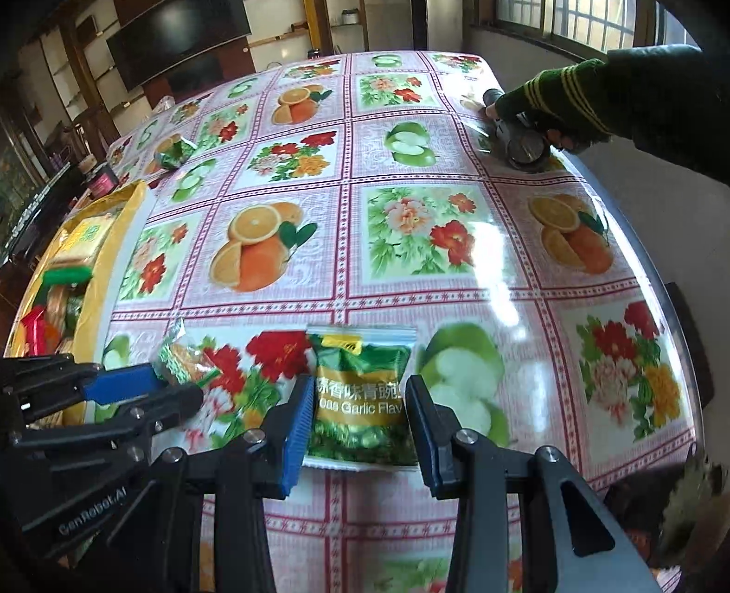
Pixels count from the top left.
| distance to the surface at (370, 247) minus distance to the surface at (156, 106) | -1337mm. |
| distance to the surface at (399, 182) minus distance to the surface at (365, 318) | 63mm. |
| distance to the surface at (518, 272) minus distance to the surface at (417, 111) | -107mm. |
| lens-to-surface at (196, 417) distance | 129mm. |
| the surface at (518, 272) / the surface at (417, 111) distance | 223mm. |
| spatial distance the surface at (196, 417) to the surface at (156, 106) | 2759mm. |
